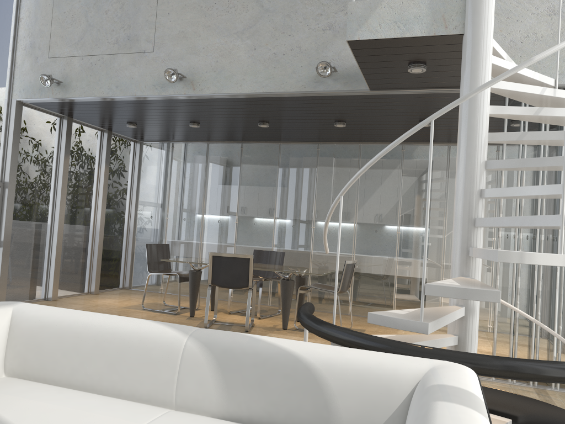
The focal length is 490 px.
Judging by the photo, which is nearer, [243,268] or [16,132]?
[243,268]

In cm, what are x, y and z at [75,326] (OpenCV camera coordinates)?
(-106, 59, 251)

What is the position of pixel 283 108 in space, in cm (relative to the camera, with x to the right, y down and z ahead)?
(1, -124, 586)

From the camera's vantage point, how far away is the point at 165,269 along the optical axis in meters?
7.28

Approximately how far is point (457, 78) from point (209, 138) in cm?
469

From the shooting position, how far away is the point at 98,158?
8.05m

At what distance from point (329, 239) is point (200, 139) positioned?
2802 millimetres

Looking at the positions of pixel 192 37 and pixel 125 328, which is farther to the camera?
pixel 192 37

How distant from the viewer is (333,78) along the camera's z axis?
5027 mm

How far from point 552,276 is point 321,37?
10.6ft

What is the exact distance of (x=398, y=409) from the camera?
1954 mm

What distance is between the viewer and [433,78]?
14.5 ft

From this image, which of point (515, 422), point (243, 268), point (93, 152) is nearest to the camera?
point (515, 422)

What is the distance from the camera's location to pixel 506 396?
4.15 meters

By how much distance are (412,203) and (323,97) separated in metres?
2.80

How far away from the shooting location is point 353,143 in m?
7.70

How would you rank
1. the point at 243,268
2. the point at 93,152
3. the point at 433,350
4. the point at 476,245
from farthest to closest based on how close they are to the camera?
the point at 93,152 > the point at 243,268 > the point at 476,245 > the point at 433,350

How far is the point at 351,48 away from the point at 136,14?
10.5 feet

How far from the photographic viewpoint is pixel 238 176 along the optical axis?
27.1ft

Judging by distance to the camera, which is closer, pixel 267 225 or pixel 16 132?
pixel 16 132

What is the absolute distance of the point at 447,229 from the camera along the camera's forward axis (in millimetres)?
7234

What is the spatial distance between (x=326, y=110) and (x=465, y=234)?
9.66ft

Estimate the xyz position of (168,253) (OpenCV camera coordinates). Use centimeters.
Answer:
(-172, 62, 739)
